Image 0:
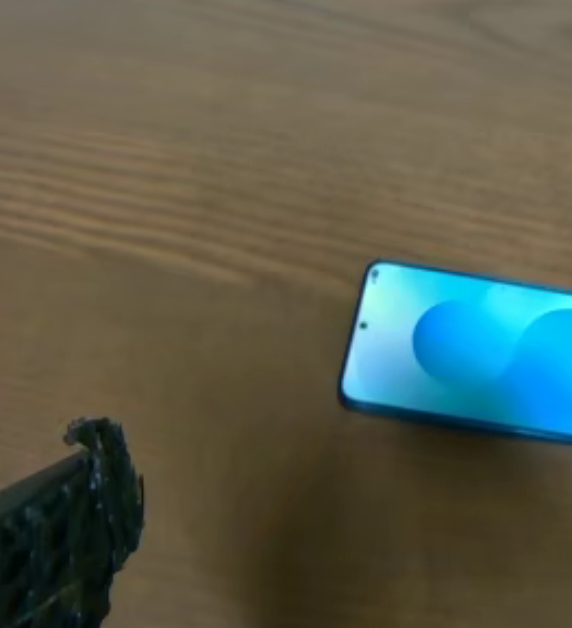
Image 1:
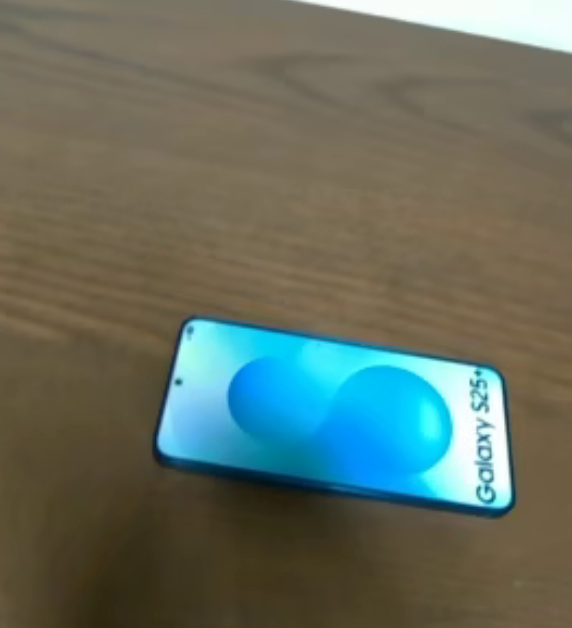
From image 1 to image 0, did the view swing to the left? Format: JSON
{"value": "yes"}
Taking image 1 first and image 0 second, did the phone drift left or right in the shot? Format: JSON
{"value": "right"}
